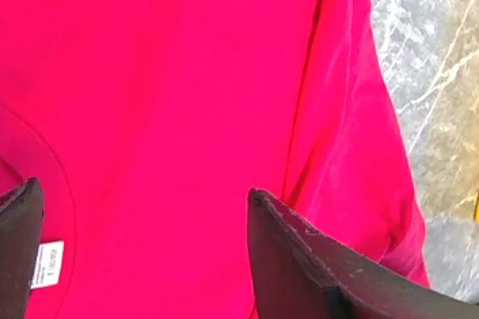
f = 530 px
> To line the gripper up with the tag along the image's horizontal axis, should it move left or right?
left
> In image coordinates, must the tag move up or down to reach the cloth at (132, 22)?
up
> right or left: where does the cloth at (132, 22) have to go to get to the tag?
left
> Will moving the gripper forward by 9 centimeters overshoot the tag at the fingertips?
yes
